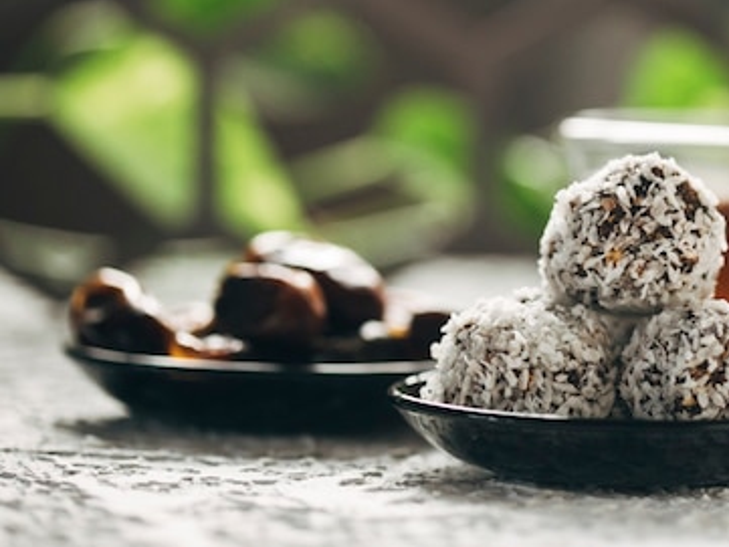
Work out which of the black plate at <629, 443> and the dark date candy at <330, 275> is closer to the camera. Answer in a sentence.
Of the black plate at <629, 443> and the dark date candy at <330, 275>, the one in front from the camera's view is the black plate.

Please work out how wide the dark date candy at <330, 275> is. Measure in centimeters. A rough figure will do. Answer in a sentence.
A grasp on the dark date candy at <330, 275> requires a jaw opening of about 2 cm.

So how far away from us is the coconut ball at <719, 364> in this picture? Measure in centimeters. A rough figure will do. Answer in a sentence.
From where the picture was taken, the coconut ball at <719, 364> is about 58 cm away.

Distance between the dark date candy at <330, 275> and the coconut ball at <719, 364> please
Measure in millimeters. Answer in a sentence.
A straight line from the dark date candy at <330, 275> to the coconut ball at <719, 364> would be 123 mm long.

